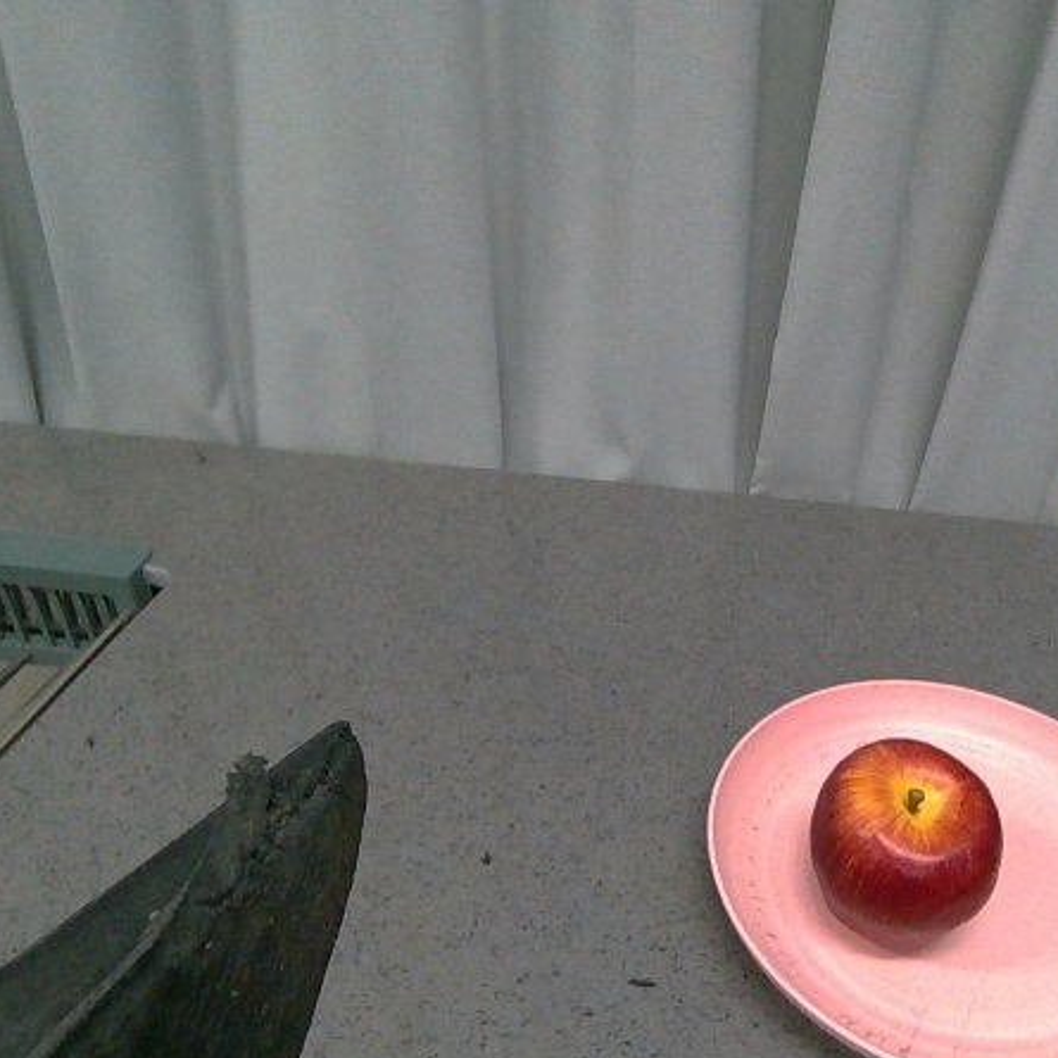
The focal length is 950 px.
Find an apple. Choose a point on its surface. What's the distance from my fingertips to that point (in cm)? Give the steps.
Where the fingertips would meet: pixel (760, 758), depth ≈ 10.2 cm
Apple: pixel (907, 830), depth ≈ 37.8 cm
Forward = object depth - fingertip depth = 37.8 - 10.2 = 27.6 cm
Right of the fingertips ≈ 8.7 cm
Down from the fingertips ≈ 7.9 cm
Total distance = √(forward² + right² + down²) = √(27.6² + 8.7² + 7.9²) = 30.0 cm
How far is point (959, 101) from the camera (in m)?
0.598
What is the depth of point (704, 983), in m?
0.393
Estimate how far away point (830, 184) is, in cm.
61.4
